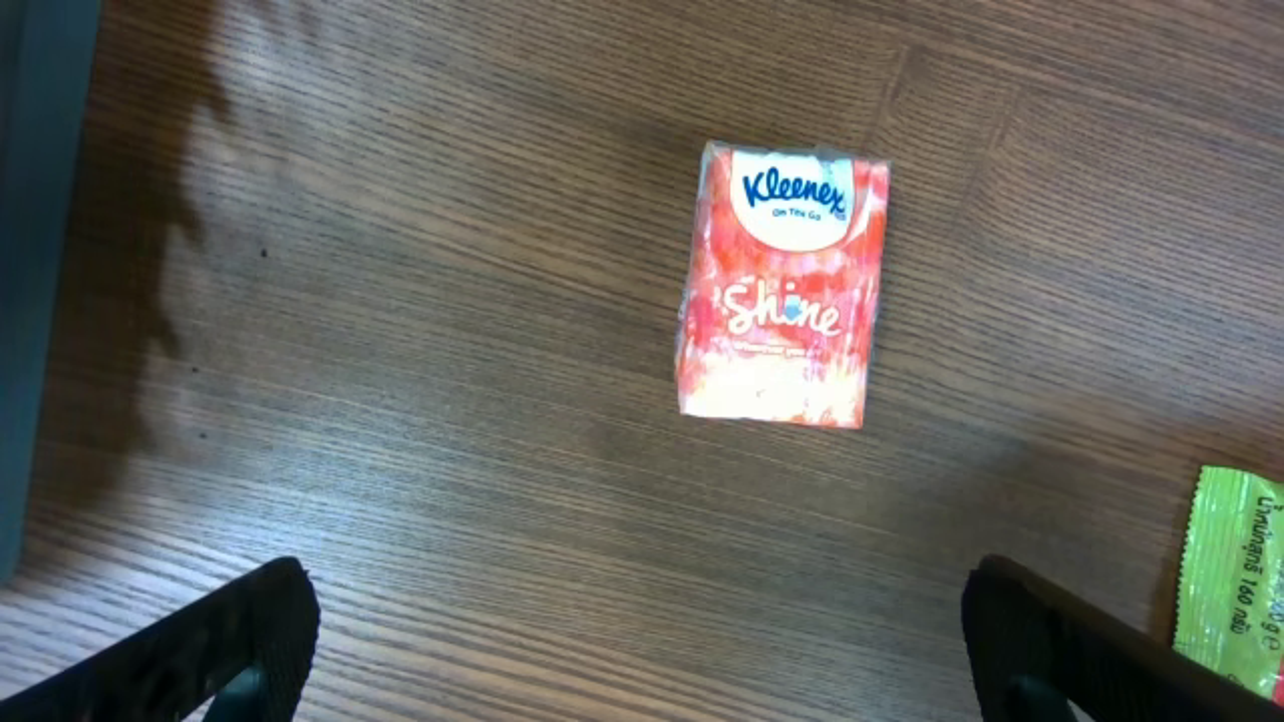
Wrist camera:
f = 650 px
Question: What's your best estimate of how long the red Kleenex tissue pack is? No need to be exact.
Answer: 7 centimeters

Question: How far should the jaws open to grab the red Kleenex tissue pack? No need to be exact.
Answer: 5 centimeters

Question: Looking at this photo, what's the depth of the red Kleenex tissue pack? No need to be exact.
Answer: 17 centimeters

